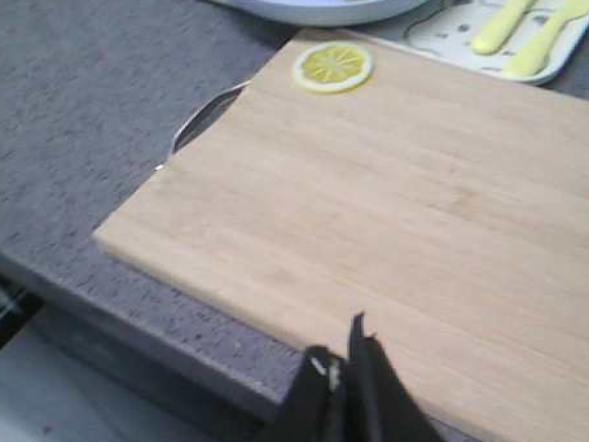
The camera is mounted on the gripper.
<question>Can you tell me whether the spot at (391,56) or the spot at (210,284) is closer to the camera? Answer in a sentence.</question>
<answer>In the depth comparison of the spot at (391,56) and the spot at (210,284), the closer one is the spot at (210,284).</answer>
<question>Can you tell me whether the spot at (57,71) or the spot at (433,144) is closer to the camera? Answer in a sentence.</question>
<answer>In the depth comparison of the spot at (57,71) and the spot at (433,144), the closer one is the spot at (433,144).</answer>
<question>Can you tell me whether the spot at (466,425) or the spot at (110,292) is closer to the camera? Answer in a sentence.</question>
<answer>In the depth comparison of the spot at (466,425) and the spot at (110,292), the closer one is the spot at (466,425).</answer>
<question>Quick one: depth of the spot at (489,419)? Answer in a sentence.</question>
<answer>From the look of it, the spot at (489,419) is 0.287 m from the camera.</answer>
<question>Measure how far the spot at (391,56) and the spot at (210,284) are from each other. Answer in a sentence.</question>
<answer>The spot at (391,56) and the spot at (210,284) sit about 0.227 m from each other.</answer>
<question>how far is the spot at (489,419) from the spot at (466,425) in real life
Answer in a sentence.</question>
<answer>In the real scene, the spot at (466,425) and the spot at (489,419) are separated by 0.012 m, point to point.</answer>
